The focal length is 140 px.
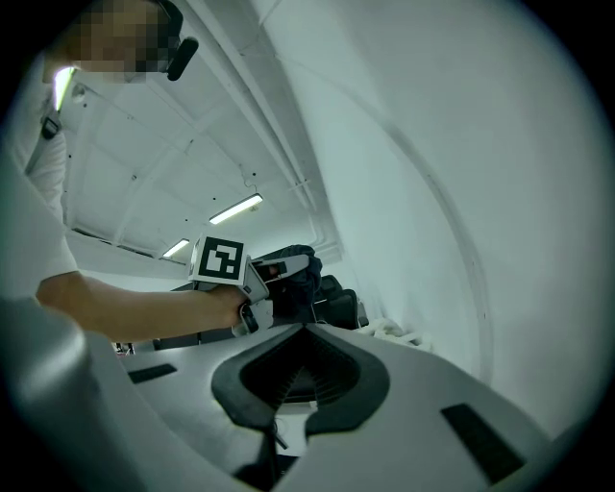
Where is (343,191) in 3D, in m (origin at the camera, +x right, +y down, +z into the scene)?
(0.261, -0.435, 0.989)

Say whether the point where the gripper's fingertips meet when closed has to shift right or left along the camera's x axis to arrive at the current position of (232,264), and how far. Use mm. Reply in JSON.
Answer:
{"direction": "left", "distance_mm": 94}

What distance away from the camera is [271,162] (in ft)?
7.786

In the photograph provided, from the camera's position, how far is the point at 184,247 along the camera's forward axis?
3751mm

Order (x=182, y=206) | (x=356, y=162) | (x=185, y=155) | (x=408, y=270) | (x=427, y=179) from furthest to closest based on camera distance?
(x=182, y=206), (x=185, y=155), (x=356, y=162), (x=408, y=270), (x=427, y=179)

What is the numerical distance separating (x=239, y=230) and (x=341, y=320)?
3707 millimetres

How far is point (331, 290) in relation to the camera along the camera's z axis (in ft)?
3.719

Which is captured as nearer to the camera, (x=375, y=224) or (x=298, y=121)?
(x=375, y=224)

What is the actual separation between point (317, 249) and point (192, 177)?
9.716ft

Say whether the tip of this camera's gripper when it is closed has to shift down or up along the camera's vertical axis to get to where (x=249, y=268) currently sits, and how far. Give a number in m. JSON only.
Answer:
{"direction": "up", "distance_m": 0.029}

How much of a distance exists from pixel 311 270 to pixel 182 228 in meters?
4.324

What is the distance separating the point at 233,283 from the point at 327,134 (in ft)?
2.921

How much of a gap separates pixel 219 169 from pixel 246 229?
6.179ft

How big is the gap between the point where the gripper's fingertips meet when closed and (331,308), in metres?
1.109

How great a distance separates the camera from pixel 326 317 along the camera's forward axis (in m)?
1.136

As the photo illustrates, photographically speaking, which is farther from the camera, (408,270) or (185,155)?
(185,155)

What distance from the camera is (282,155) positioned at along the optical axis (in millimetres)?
1784

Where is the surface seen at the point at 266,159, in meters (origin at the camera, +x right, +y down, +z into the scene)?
(-0.729, -1.640, 2.289)

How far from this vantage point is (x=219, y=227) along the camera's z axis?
3810 millimetres

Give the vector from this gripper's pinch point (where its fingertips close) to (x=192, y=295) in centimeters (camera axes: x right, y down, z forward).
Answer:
(-15.4, 0.8, 6.1)

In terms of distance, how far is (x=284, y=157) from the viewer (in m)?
1.828

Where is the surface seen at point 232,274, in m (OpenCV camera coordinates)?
(-0.100, 0.030, 0.179)

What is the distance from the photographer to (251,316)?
20.4cm

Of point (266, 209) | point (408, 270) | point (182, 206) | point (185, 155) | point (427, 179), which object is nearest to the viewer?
point (427, 179)

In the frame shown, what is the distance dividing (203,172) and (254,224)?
6.169 feet

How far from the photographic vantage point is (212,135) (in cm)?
155.2

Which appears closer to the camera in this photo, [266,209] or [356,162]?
[356,162]
